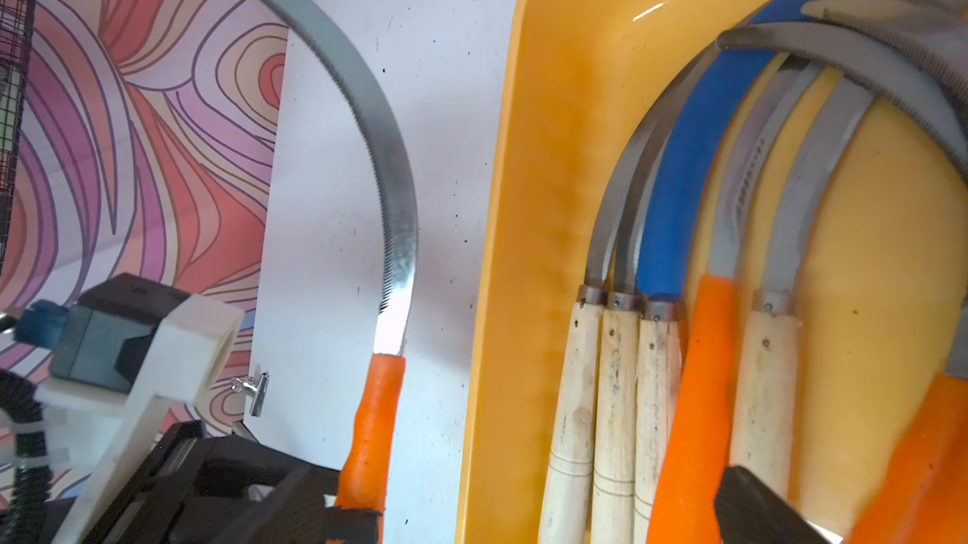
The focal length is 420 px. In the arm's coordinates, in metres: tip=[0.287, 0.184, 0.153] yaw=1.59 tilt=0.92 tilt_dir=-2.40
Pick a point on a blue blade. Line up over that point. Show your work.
Blue blade: at (722, 87)
Spot straight below the gripper: (699, 421)
Gap right in the image ≈ 0.017 m
Gap up in the image ≈ 0.145 m
Image right, in the arm's axes = (cos(yaw), sin(yaw)) = (cos(1.59), sin(1.59)) = (-0.019, 1.000)
Image up, in the arm's axes = (-sin(yaw), cos(yaw)) = (-1.000, -0.019)
Move = gap right · image right + gap up · image up = 0.017 · (-0.019, 1.000) + 0.145 · (-1.000, -0.019) = (-0.145, 0.014) m
Target = tip + move = (0.287, 0.184) + (-0.145, 0.014) = (0.142, 0.198) m
Length of the move = √((-0.145)² + 0.014²) = 0.146 m
Already lined up (within 0.02 m)? 0.146 ≥ 0.02, so no
